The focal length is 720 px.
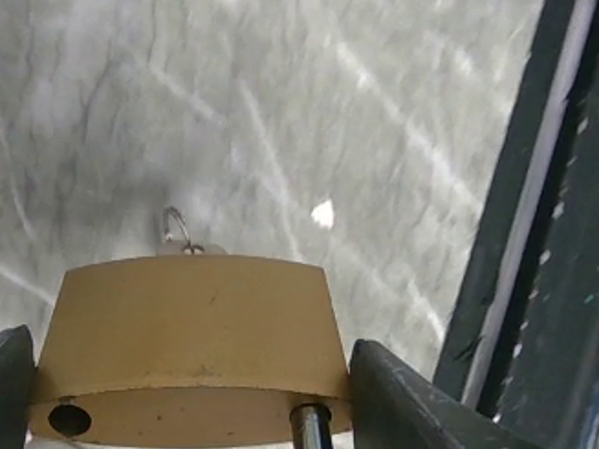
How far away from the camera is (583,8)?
32.3 cm

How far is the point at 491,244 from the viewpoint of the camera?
1.011ft

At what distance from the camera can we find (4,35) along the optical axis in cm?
19.5

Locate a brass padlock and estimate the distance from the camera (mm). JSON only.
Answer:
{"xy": [191, 339], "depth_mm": 141}

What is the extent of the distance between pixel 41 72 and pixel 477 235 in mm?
179

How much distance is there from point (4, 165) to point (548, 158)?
0.23m

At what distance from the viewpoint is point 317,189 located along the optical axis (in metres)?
0.25

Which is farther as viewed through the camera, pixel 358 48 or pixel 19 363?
pixel 358 48

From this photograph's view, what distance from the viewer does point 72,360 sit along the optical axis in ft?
0.46

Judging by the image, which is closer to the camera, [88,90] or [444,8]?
[88,90]

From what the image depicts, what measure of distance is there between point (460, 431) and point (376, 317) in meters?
0.18

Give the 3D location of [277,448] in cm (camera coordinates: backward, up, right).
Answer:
(-25.7, -8.1, -0.8)

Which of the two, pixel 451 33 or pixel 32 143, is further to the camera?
pixel 451 33

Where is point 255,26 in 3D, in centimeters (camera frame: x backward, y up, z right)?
(-23.6, 6.4, -1.5)

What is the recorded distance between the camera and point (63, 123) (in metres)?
0.21

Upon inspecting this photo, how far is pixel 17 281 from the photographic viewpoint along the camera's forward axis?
7.99 inches

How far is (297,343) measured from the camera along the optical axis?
0.15 m

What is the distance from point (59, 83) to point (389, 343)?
0.15 meters
